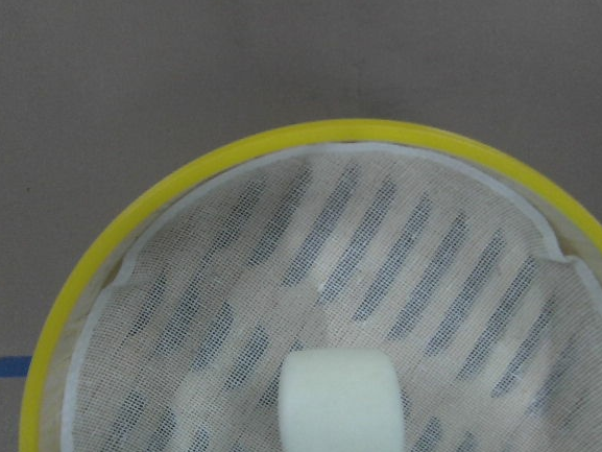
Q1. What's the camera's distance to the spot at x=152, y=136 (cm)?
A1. 21.6 cm.

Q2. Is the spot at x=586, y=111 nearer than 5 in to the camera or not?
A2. No.

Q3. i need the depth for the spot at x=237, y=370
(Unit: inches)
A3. 7.7 in.

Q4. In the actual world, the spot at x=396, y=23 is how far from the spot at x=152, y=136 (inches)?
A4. 4.6 in.

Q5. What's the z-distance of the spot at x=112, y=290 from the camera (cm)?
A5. 18.1 cm.

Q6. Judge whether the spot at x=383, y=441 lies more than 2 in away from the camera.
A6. Yes.

